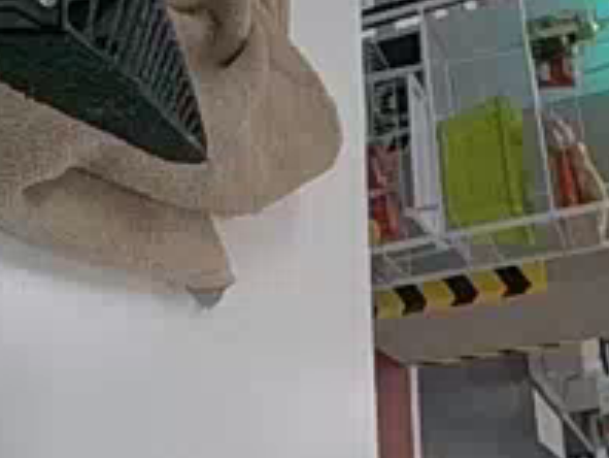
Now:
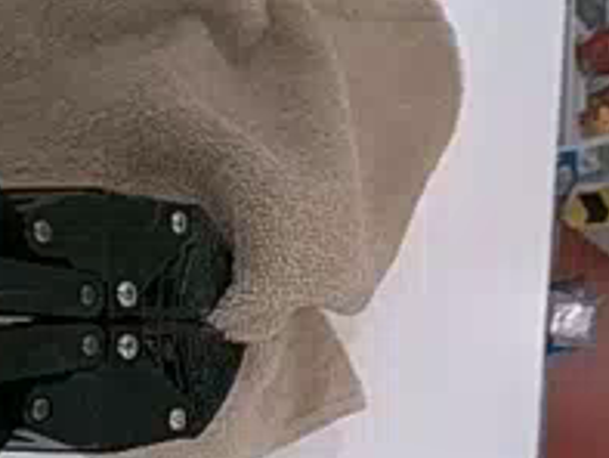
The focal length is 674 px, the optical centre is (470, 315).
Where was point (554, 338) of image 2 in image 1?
hidden
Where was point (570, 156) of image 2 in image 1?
hidden
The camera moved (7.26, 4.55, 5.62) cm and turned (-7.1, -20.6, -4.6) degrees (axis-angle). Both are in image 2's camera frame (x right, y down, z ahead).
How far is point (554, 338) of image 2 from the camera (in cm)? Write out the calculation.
In image 1: hidden, so can't triangulate
Depth by eye ~ 216.3 cm
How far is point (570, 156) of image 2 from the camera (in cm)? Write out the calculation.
In image 1: hidden, so can't triangulate
Depth by eye ~ 165.8 cm
